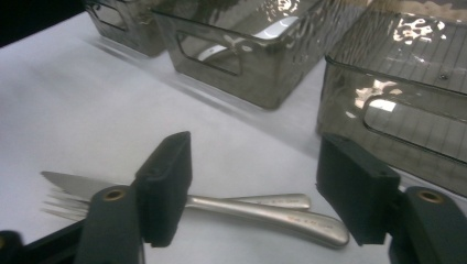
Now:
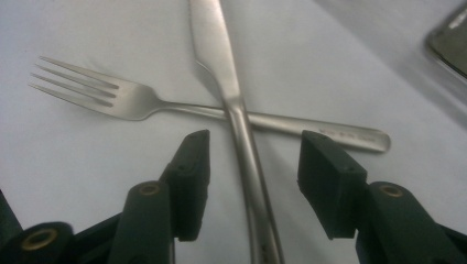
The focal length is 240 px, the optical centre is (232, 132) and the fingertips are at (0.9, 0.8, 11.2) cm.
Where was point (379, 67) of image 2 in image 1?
[291, 151]
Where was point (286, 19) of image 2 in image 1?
[225, 135]
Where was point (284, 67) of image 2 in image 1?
[227, 165]
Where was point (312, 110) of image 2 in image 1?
[251, 190]
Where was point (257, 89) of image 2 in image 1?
[209, 183]
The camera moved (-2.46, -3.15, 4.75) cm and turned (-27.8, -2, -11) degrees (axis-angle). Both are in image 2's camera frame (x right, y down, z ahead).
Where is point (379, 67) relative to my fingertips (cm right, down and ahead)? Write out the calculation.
In image 1: (291, 151)
Lens distortion: small
Corrected for the turn = (291, 151) rotated by (27.8, 2, 11) degrees = (312, 43)
Disparity in x = 312 − 379 = -67 px
Pixels from centre = 312 − 232 = 80 px
Depth = (focal length × move right − pixels from centre × move ahead) ÷ disparity = (240 × (-2.46) − 80 × 4.75) ÷ (-67) = (-590.4 − 380) ÷ (-67) = -970.4 ÷ (-67) = 14.5 cm
Right of the camera = (x − centre x) × depth ÷ focal length = (379 − 232) × 14.5 ÷ 240 = 8.9 cm
Down from the camera = (y − centre y) × depth ÷ focal length = (67 − 132) × 14.5 ÷ 240 = -3.9 cm
Offset = (right, down, depth) − fingertips = (8.9, -3.9, 14.5) − (0.9, 0.8, 11.2) = (8.0, -4.7, 3.3) cm
Is that point where the fingertips would close? no
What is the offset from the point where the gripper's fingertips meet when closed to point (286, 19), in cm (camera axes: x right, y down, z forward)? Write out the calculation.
In image 1: (225, 135)
Lens distortion: small
Corrected for the turn = (225, 135) rotated by (27.8, 2, 11) degrees = (245, 9)
Disparity in x = 245 − 286 = -41 px
Pixels from centre = 245 − 232 = 13 px
Depth = (focal length × move right − pixels from centre × move ahead) ÷ disparity = (240 × (-2.46) − 13 × 4.75) ÷ (-41) = (-590.4 − 61.75) ÷ (-41) = -652.15 ÷ (-41) = 15.9 cm
Right of the camera = (x − centre x) × depth ÷ focal length = (286 − 232) × 15.9 ÷ 240 = 3.6 cm
Down from the camera = (y − centre y) × depth ÷ focal length = (19 − 132) × 15.9 ÷ 240 = -7.5 cm
Offset = (right, down, depth) − fingertips = (3.6, -7.5, 15.9) − (0.9, 0.8, 11.2) = (2.7, -8.3, 4.7) cm
Is that point where the fingertips would close? no
